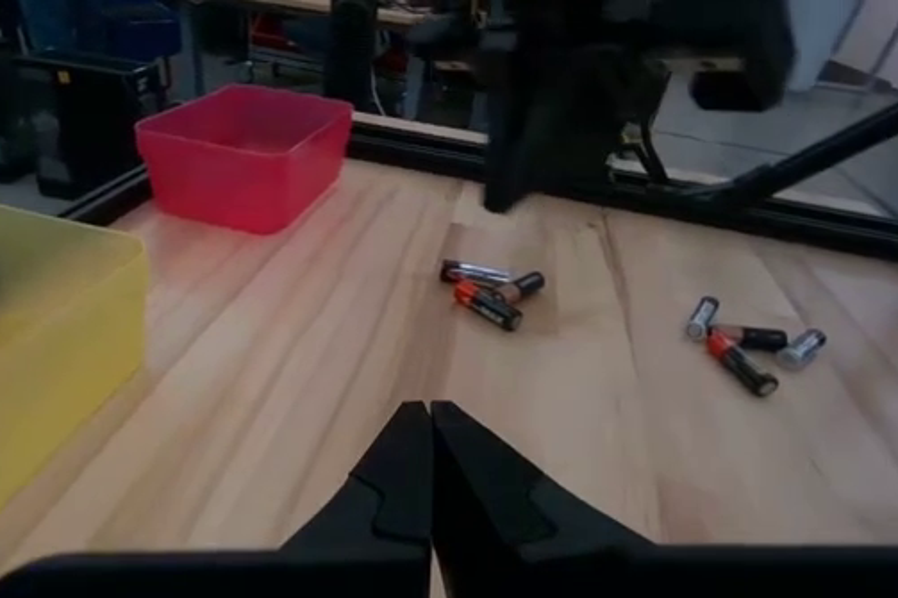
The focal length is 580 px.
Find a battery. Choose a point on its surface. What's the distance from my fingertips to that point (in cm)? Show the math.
Where the fingertips would meet: at (430, 427), depth ≈ 11.0 cm
Battery: at (759, 382), depth ≈ 34.6 cm
Ahead = object depth - fingertip depth = 34.6 - 11.0 = 23.6 cm
Right of the fingertips ≈ 22.1 cm
Down from the fingertips ≈ 1.5 cm
Straight-line distance = √(ahead² + right² + down²) = √(23.6² + 22.1² + 1.5²) = 32.4 cm
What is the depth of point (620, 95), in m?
0.266
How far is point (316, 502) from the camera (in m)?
0.250
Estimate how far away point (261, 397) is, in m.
0.302
